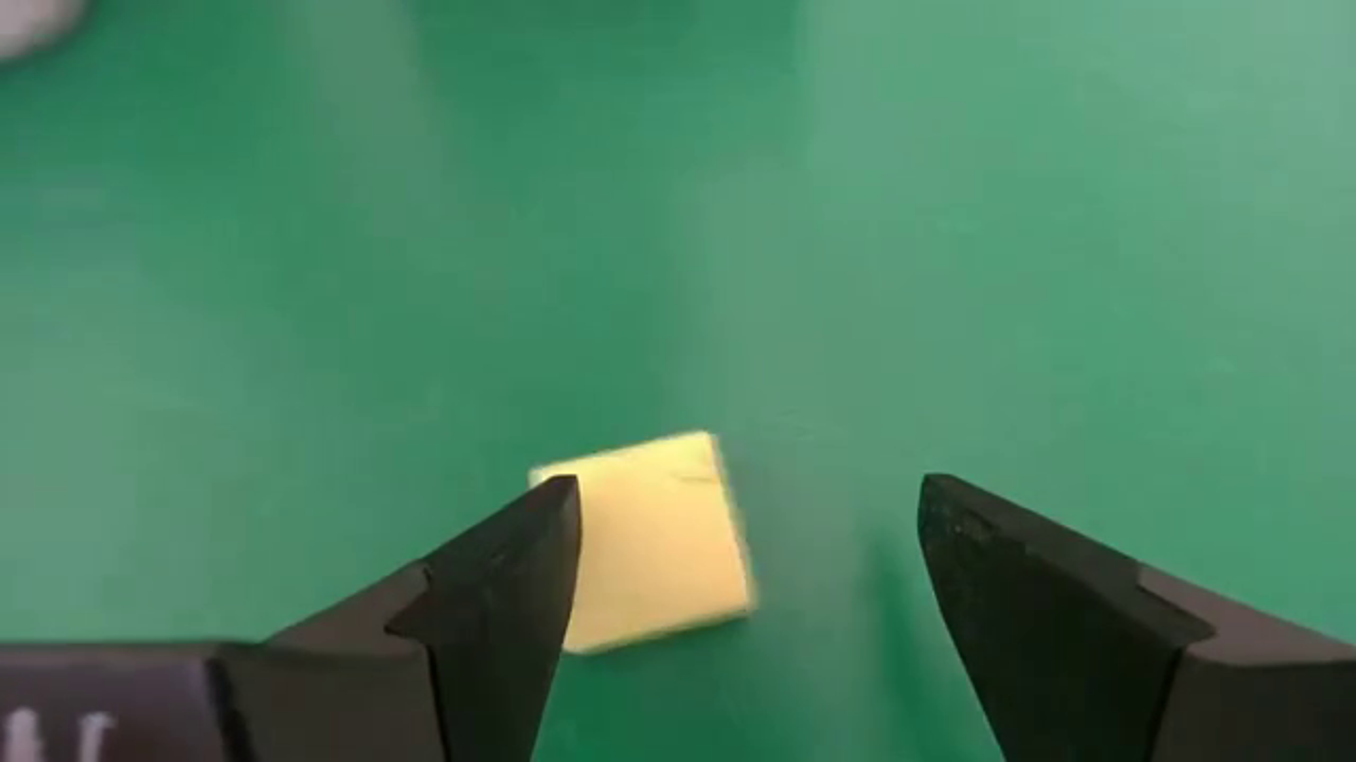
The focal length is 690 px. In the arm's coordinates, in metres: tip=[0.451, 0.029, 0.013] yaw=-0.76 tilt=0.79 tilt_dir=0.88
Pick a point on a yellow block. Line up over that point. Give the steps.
Yellow block: pixel (634, 538)
Spot straight below the gripper: (745, 523)
Offset right in the image ≈ -0.017 m
Offset up in the image ≈ -0.005 m
Image right, in the arm's axes = (cos(yaw), sin(yaw)) = (cos(-0.76), sin(-0.76)) = (0.725, -0.689)
Image up, in the arm's axes = (-sin(yaw), cos(yaw)) = (0.689, 0.725)
Move = offset right · image right + offset up · image up = -0.017 · (0.725, -0.689) + (-0.005) · (0.689, 0.725) = (-0.016, 0.008) m
New position = tip + move = (0.451, 0.029) + (-0.016, 0.008) = (0.435, 0.037) m
Distance to move = √((-0.016)² + 0.008²) = 0.018 m
Already lined up (within 0.02 m)? 0.018 < 0.02, so yes
